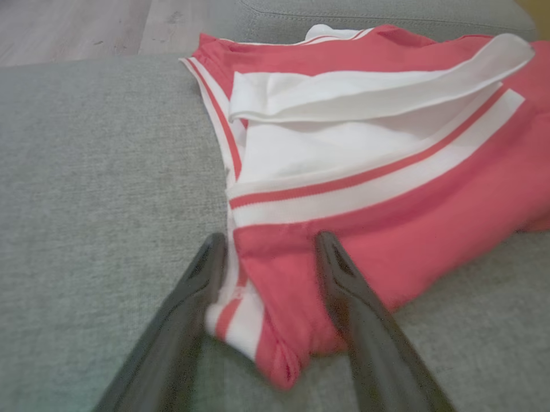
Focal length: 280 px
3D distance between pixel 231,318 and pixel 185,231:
1.5 inches
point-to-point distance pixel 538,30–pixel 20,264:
30.8 inches
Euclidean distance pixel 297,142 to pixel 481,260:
3.3 inches
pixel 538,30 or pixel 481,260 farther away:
pixel 538,30
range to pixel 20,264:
3.5 inches
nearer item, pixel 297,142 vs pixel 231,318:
pixel 231,318
